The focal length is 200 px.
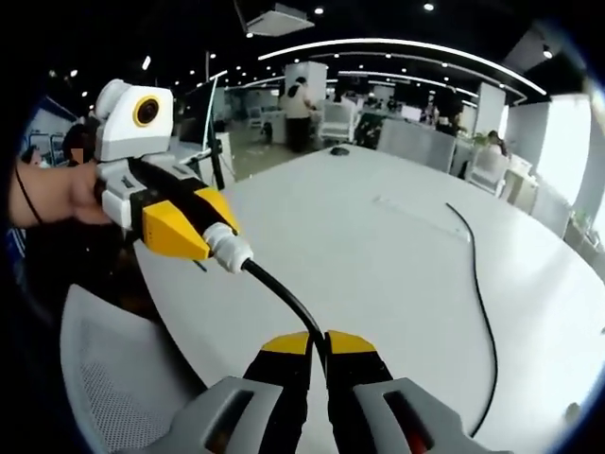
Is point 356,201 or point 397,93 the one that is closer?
point 356,201

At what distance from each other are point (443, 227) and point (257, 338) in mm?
520

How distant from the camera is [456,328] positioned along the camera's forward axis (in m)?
0.242

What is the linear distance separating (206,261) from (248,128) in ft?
15.844

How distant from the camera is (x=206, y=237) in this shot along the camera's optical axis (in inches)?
4.32

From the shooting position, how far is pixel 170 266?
1.145ft

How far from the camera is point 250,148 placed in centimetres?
376.7

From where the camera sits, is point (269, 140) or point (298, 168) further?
point (269, 140)

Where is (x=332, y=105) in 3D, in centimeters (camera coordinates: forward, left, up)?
(230.4, -28.1, 175.3)

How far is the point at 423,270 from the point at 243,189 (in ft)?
1.863

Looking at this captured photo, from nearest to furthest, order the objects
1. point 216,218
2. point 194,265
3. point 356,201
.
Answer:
1. point 216,218
2. point 194,265
3. point 356,201

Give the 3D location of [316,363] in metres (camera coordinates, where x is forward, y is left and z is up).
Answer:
(0.224, -0.006, -0.170)

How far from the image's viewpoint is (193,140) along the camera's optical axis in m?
0.545

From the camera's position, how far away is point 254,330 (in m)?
0.261

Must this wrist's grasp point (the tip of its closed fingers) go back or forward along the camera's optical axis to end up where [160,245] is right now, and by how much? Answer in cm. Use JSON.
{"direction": "back", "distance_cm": 2.5}

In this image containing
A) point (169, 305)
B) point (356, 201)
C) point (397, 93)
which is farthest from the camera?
point (397, 93)

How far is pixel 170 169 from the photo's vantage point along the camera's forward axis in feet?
0.466

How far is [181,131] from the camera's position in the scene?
0.617 m

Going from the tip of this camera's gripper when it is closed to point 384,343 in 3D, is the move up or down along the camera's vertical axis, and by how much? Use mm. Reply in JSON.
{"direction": "down", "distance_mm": 95}

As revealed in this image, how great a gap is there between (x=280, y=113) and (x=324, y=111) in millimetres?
1489

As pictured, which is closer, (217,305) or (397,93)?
(217,305)

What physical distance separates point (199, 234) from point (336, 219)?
392 millimetres

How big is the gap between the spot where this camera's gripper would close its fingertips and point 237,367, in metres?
0.179

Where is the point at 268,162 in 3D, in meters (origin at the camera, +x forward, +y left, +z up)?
(3.030, 0.687, 1.165)

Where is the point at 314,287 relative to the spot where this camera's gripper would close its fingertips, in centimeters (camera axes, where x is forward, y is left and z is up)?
(20.3, -0.1, -2.7)

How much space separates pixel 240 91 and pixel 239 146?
5.565ft

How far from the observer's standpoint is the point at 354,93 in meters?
2.715
